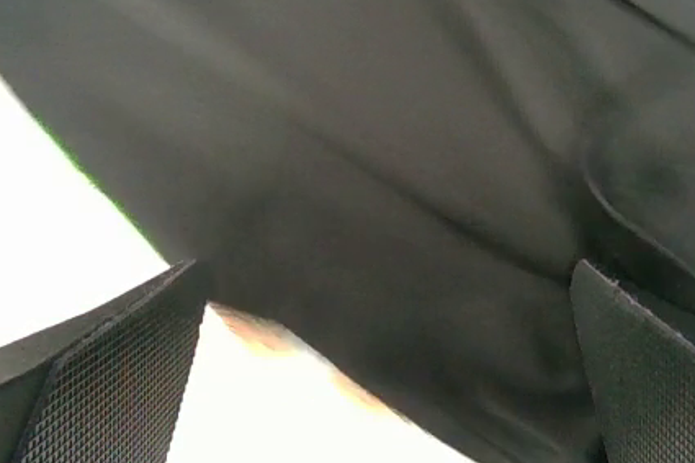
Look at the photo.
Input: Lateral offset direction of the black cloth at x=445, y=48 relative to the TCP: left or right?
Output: From the hand's current position, the black cloth at x=445, y=48 is to the right.
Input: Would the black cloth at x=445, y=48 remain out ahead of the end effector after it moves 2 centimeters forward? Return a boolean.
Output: true
